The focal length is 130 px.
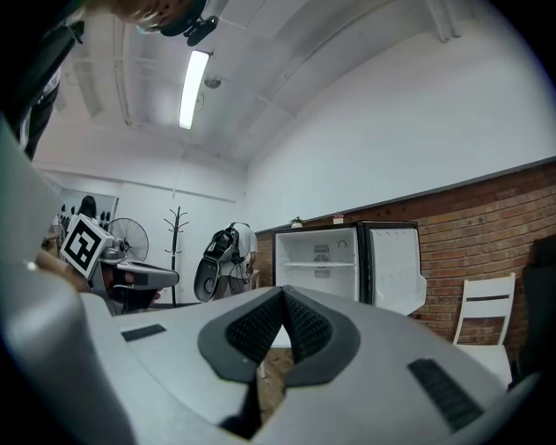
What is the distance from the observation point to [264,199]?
85.17 inches

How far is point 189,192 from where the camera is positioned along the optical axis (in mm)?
2221

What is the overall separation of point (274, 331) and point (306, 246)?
731 millimetres

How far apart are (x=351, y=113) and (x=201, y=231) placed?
9.043 ft

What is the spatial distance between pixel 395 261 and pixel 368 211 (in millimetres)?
613

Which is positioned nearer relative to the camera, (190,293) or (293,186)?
(293,186)

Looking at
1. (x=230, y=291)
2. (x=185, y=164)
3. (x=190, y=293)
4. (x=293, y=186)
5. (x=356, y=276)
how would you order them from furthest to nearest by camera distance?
(x=185, y=164)
(x=190, y=293)
(x=293, y=186)
(x=230, y=291)
(x=356, y=276)

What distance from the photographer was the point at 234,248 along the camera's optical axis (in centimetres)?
137.6

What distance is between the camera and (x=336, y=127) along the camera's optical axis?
1129 millimetres

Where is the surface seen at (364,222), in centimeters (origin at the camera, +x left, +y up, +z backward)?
(-32.6, -0.2, -44.7)

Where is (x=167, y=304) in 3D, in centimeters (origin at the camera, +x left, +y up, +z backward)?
(185.4, -137.6, -164.6)

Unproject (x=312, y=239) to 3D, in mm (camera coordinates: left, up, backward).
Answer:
(-210, -104, -782)

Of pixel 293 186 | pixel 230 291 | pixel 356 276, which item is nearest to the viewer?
pixel 356 276

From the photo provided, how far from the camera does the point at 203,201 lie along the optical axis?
2.361 meters

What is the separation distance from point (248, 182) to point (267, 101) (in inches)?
64.47

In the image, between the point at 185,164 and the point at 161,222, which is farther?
the point at 185,164

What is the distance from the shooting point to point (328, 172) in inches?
46.94

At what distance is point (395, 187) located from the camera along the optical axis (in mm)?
706

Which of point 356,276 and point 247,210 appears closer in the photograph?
point 356,276

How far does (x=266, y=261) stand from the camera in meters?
2.171

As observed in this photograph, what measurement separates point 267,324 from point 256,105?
2427 mm

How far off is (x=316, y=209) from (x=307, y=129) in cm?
109.0

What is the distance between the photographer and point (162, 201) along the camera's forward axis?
6.255 ft
